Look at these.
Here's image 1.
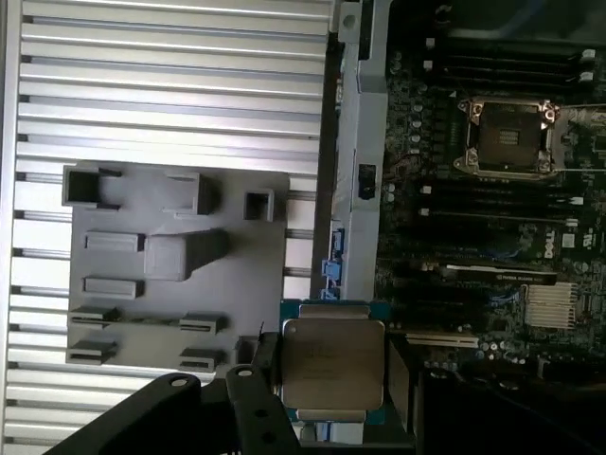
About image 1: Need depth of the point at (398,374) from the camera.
13.7 centimeters
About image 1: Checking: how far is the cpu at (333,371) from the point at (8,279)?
39.9 centimeters
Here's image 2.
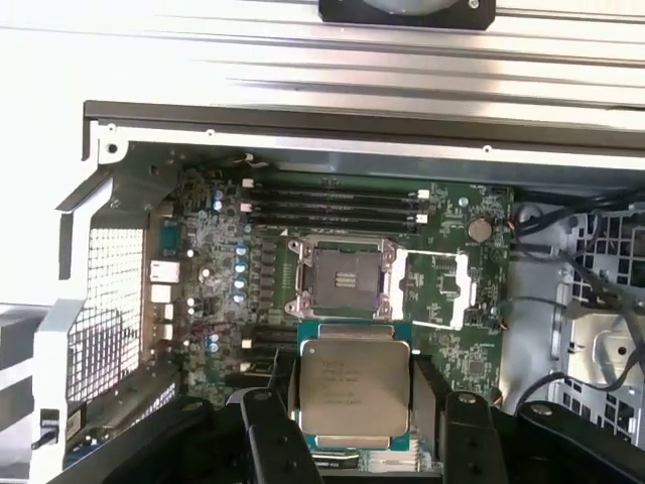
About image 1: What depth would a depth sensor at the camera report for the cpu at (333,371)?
15.6 centimeters
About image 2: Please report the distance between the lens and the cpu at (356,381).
15.6 centimeters
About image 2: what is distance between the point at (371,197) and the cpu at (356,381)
21.6 centimeters
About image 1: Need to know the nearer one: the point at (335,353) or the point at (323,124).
the point at (335,353)
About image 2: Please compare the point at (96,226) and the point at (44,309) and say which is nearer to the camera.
the point at (96,226)
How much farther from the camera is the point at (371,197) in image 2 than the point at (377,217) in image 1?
13.5 centimeters
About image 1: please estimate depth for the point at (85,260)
38.0 centimeters
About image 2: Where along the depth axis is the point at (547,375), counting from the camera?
34.9 centimeters
